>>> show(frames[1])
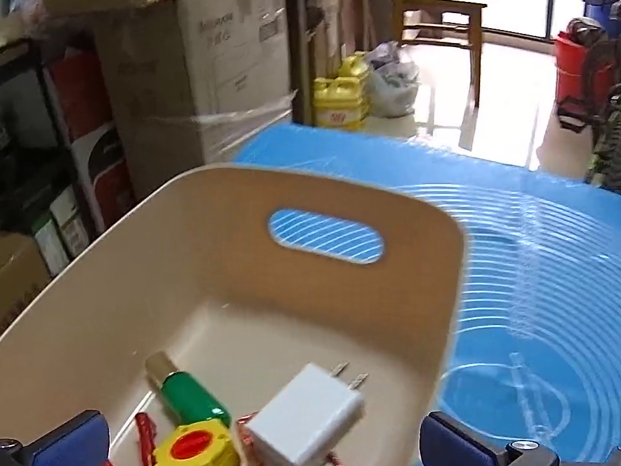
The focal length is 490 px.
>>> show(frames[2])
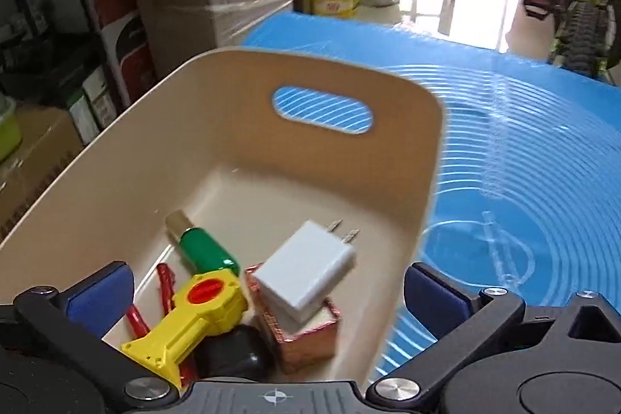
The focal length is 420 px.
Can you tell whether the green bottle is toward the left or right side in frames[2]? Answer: left
